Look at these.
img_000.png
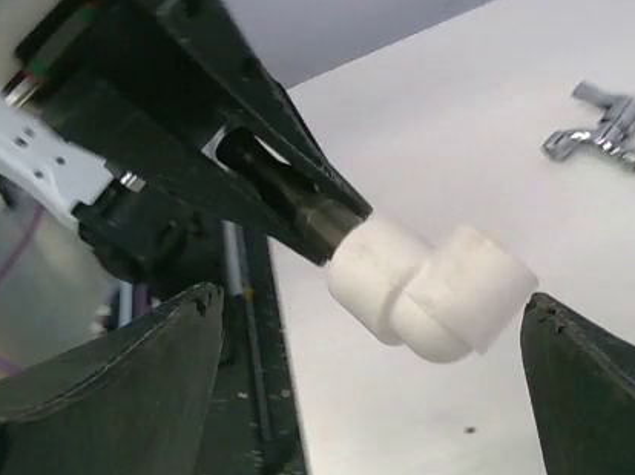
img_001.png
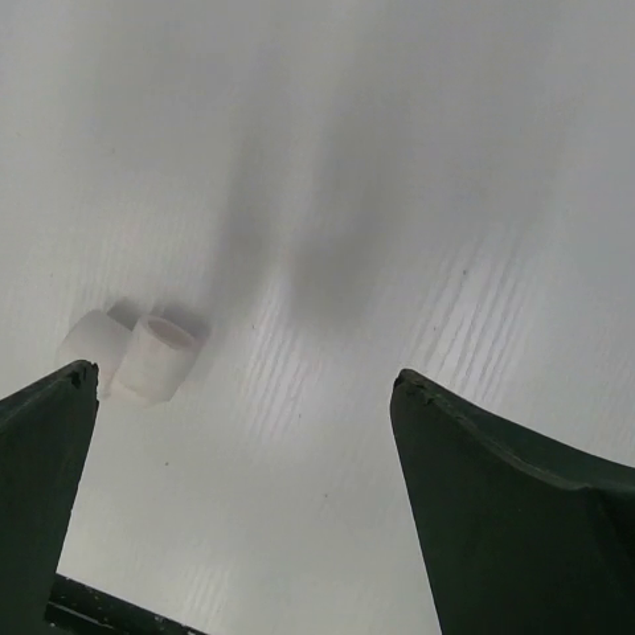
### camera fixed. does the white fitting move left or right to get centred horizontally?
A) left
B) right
B) right

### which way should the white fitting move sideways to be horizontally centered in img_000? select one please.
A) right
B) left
B) left

